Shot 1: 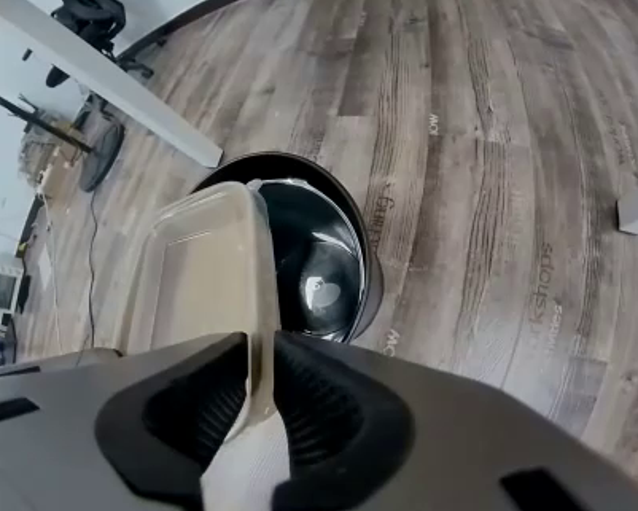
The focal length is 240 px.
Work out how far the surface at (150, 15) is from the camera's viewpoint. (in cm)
86.2 cm.
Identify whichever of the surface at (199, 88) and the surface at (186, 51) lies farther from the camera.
The surface at (186, 51).
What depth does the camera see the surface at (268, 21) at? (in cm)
68.6 cm.
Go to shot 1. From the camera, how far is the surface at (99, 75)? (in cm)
23.3 cm.
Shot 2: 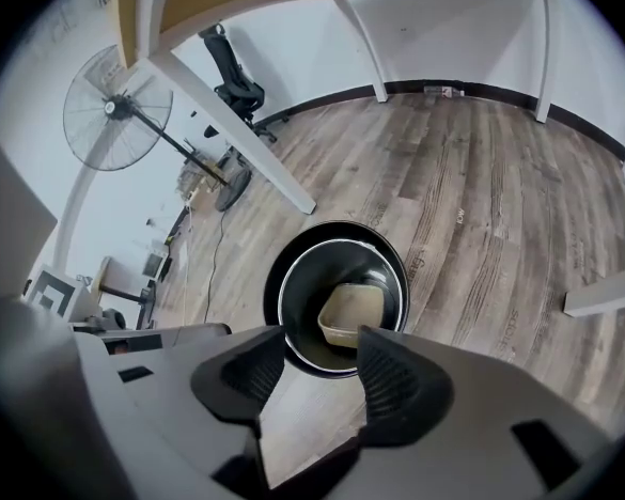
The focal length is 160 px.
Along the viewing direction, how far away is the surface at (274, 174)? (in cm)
47.8 cm.
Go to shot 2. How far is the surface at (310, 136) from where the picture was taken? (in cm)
98.8 cm.
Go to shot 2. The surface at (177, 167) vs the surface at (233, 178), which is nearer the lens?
The surface at (233, 178).
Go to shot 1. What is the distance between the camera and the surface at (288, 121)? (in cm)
55.1 cm.
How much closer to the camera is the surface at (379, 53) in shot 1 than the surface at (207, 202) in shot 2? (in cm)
104.4 cm.
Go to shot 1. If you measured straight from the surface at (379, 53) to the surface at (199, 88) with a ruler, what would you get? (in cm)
66.9 cm.
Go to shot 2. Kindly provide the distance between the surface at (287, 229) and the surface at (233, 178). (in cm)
99.1 cm.
